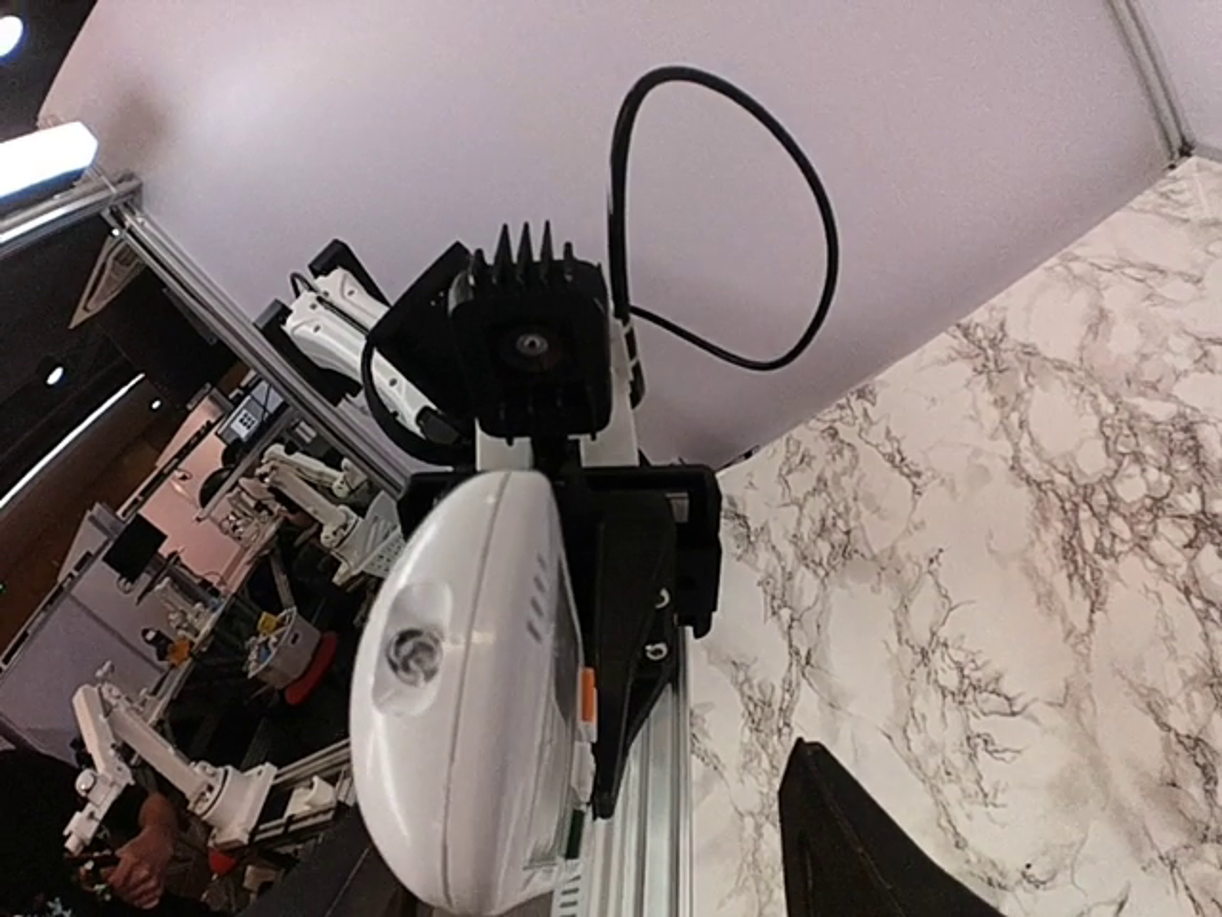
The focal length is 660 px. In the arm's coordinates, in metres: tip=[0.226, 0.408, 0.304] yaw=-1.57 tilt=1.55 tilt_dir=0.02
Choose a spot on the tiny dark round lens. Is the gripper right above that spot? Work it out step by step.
Tiny dark round lens: pixel (405, 656)
Spot straight below the gripper: below the image
Gap right in the image ≈ 0.009 m
Gap up in the image ≈ -0.011 m, ignoring height (the point only appears above the landing spot because of the viewpoint)
Image right, in the arm's axes = (cos(yaw), sin(yaw)) = (cos(-1.57), sin(-1.57)) = (0.001, -1.000)
Image up, in the arm's axes = (-sin(yaw), cos(yaw)) = (1.000, 0.001)
Move = gap right × image right + gap up × image up = 0.009 × (0.001, -1.000) + (-0.011) × (1.000, 0.001) = (-0.011, -0.009) m
New position = tip + move = (0.226, 0.408) + (-0.011, -0.009) = (0.215, 0.399) m
Distance to move = √((-0.011)² + (-0.009)²) = 0.014 m
Lined up (within 0.02 m)? 0.014 < 0.02, so yes
